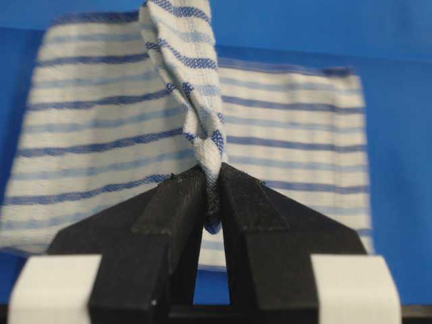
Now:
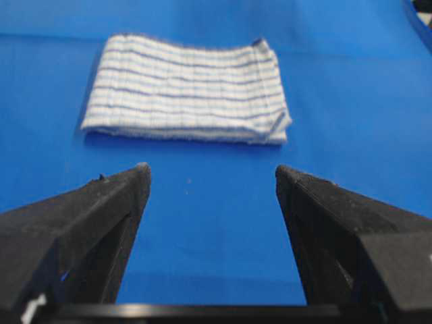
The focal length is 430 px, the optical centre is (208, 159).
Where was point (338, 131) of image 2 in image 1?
out of view
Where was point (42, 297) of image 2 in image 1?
on the gripper
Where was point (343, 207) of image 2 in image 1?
on the gripper
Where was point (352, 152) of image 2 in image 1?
out of view
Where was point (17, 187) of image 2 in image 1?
out of view
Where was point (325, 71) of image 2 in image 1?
out of view
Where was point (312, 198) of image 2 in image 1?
on the gripper
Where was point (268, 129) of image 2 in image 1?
hidden
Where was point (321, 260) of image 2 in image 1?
on the gripper
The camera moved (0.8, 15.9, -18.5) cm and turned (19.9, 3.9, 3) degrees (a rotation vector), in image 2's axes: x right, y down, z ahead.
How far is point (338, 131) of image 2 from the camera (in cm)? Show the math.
In image 1: out of view, so can't triangulate
Estimated depth ≈ 41.9 cm
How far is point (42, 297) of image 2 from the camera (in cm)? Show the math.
In image 1: it moves with the camera, so can't triangulate
Estimated depth ≈ 8.8 cm
